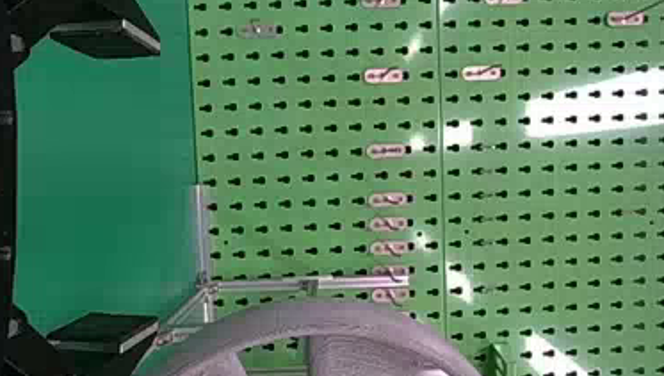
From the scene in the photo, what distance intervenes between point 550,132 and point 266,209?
0.61 m

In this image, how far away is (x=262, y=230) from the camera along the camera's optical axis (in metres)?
0.81

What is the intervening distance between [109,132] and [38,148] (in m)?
0.12

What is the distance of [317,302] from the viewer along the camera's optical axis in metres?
0.26

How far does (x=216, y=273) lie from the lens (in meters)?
0.80

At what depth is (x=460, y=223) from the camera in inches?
31.40

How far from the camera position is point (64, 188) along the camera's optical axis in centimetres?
38.9

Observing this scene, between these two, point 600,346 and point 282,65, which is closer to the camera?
point 282,65

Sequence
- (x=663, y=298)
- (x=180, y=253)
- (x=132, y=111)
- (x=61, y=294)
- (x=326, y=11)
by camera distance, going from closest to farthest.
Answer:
(x=61, y=294) < (x=132, y=111) < (x=180, y=253) < (x=326, y=11) < (x=663, y=298)

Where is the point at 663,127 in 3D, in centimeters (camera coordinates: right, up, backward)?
(69.4, 12.7, -78.7)

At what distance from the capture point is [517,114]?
0.78m

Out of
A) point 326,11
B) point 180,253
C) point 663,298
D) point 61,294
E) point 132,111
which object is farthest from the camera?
point 663,298

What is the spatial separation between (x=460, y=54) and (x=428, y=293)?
49.8 cm

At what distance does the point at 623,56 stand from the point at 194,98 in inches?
34.68

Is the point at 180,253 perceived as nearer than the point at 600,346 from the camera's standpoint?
Yes

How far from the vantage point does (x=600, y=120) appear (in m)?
0.79

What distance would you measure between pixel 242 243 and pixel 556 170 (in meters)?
0.67

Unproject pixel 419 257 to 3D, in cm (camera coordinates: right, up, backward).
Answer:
(18.2, -14.5, -79.9)

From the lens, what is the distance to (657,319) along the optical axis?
32.16 inches

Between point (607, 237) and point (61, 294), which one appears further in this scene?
point (607, 237)

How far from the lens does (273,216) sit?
2.587ft

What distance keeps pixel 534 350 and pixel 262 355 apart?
582 millimetres

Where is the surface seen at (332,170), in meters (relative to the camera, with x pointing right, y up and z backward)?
(0.000, 0.036, -0.782)
